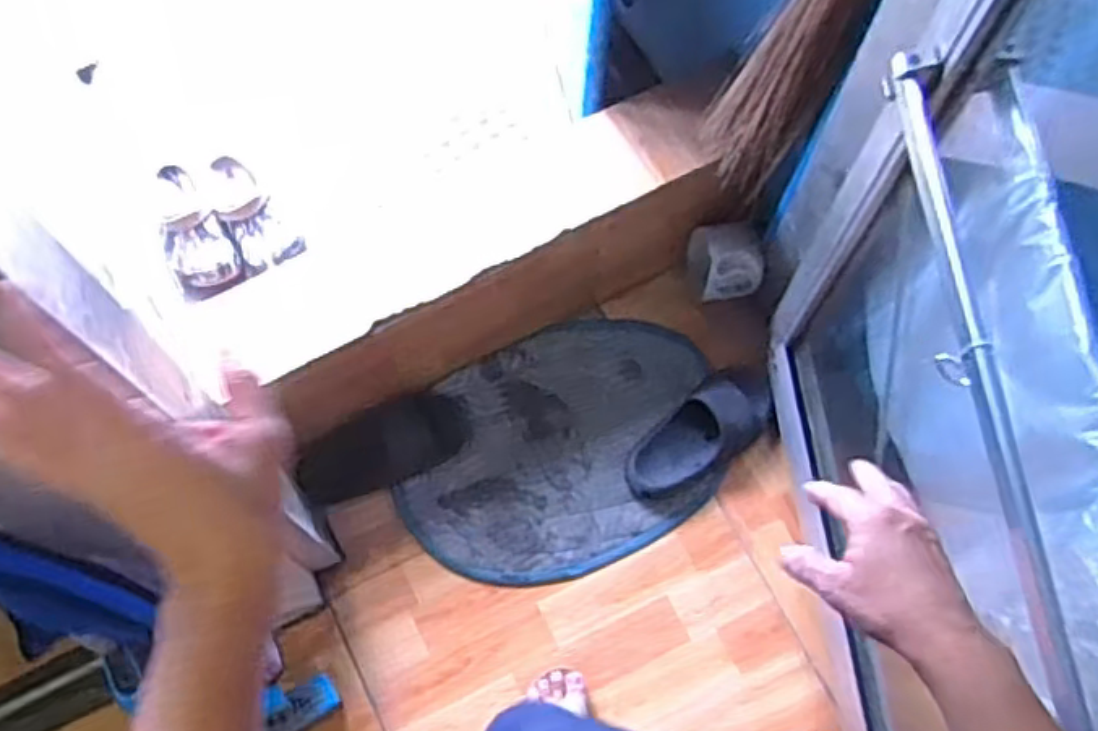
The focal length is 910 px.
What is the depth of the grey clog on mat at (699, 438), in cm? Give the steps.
Opposite edges: (635, 496), (764, 379)
Real size ≈ 27.2 cm
Size in the image = √((764 - 635)² + (496 - 379)²) = 174 px
Distance = focal length × real size / size in the image = 910 × 27.2 / 174 = 142.3 cm
